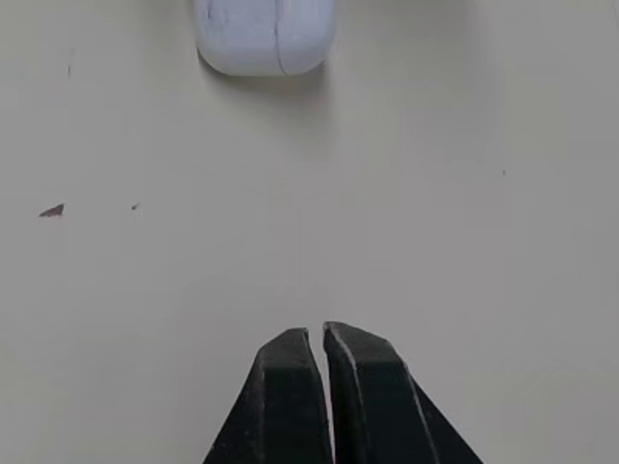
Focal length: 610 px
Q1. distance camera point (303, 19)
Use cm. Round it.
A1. Depth: 18 cm.

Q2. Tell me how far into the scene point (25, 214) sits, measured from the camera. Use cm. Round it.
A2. 16 cm.

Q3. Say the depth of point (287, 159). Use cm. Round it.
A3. 19 cm.

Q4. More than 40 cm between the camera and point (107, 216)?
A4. no

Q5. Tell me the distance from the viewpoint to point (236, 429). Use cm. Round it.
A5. About 7 cm.

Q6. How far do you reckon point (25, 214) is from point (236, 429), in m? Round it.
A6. Roughly 0.12 m in a straight line.

